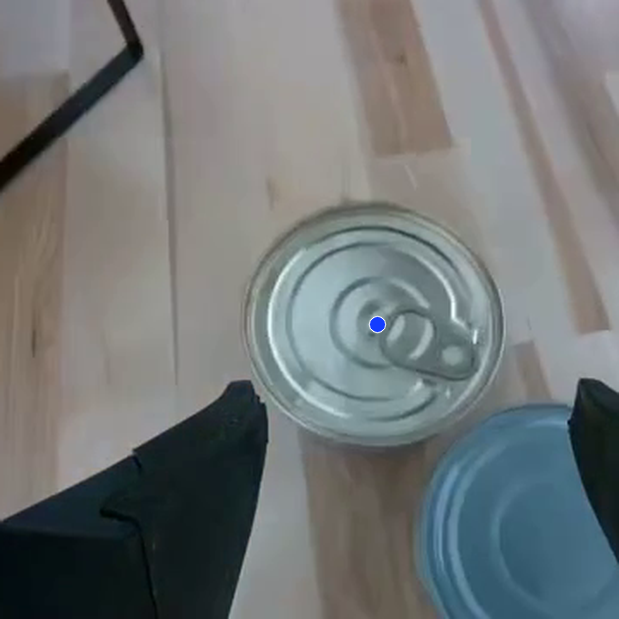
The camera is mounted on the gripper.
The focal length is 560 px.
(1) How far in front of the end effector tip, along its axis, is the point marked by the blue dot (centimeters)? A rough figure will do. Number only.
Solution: 8
